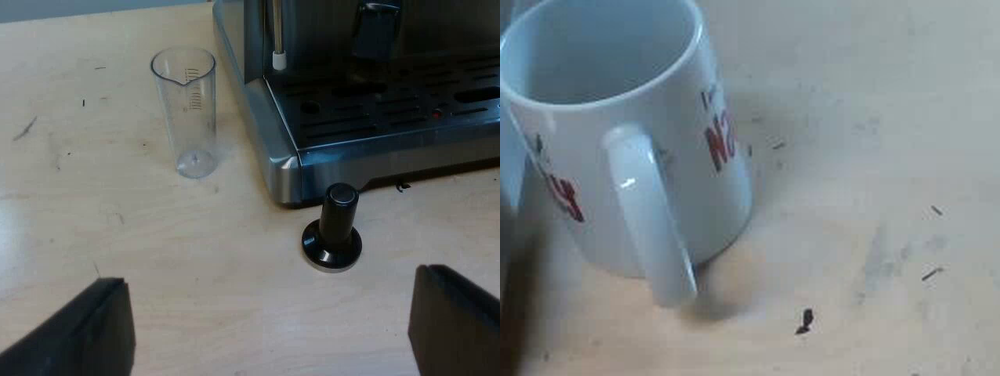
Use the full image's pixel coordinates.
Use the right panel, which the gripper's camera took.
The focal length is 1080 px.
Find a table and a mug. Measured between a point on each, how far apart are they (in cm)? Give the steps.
Table: pixel (986, 369), depth ≈ 41.4 cm
Mug: pixel (615, 123), depth ≈ 39.8 cm
Gap in the image plane ≈ 16.5 cm
Depth gap = 41.4 - 39.8 = 1.6 cm
Total distance = √(gap in the image plane² + depth gap²) = √(16.5² + 1.6²) = 16.6 cm
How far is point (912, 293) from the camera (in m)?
0.443
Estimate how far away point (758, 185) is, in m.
0.495
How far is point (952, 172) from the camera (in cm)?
48.8
